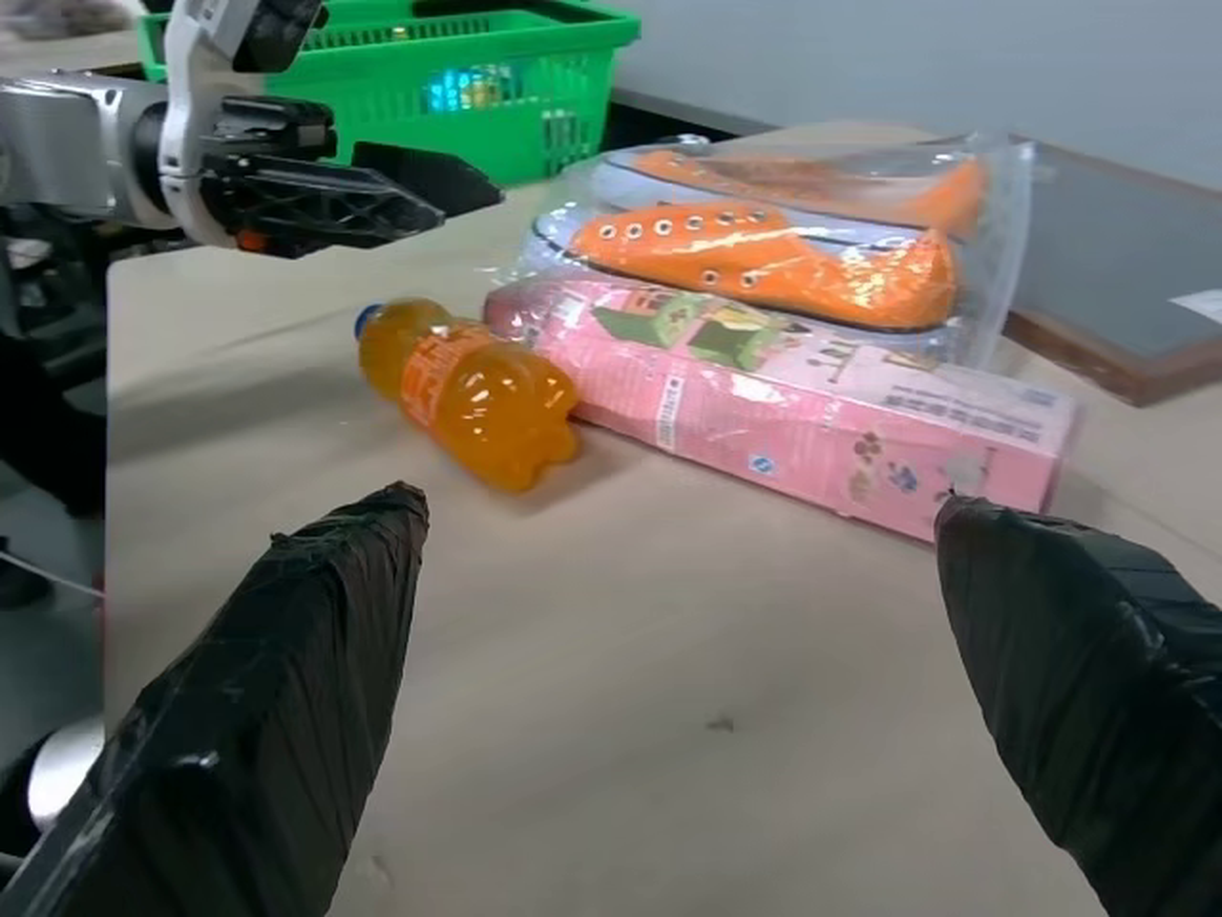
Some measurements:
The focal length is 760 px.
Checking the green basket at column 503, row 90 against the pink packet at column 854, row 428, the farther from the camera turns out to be the green basket.
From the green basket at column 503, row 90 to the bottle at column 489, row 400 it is forty-six centimetres.
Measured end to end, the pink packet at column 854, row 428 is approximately twenty-seven centimetres.
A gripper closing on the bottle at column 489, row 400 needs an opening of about five centimetres.
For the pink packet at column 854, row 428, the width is seven centimetres.
